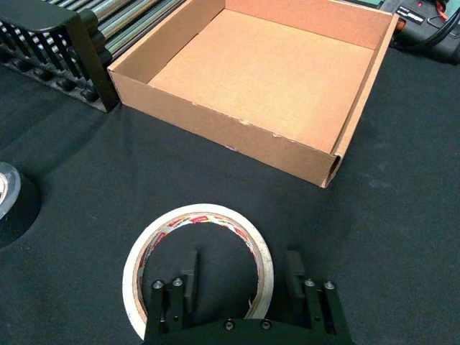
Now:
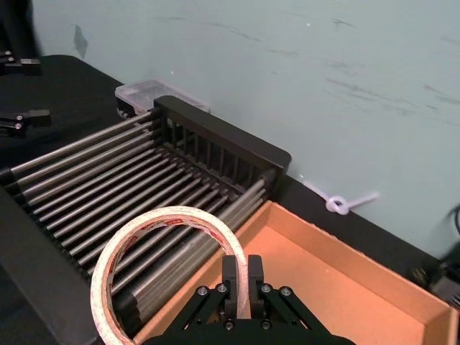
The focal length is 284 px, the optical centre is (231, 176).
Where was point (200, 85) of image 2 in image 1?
out of view
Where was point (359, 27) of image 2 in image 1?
out of view
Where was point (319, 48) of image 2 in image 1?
out of view
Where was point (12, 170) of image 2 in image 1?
out of view
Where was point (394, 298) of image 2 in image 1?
[347, 33]
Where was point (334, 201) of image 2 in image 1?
out of view
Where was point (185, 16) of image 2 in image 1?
out of view
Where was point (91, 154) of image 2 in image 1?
out of view
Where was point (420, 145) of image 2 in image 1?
out of view
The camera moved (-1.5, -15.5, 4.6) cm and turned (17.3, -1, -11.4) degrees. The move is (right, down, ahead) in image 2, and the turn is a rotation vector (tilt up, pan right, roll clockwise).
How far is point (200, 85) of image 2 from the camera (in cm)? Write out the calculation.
In image 1: out of view, so can't triangulate
Depth by eye ≈ 47.7 cm
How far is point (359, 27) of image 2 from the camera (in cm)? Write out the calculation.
In image 1: out of view, so can't triangulate
Depth by eye ≈ 28.5 cm
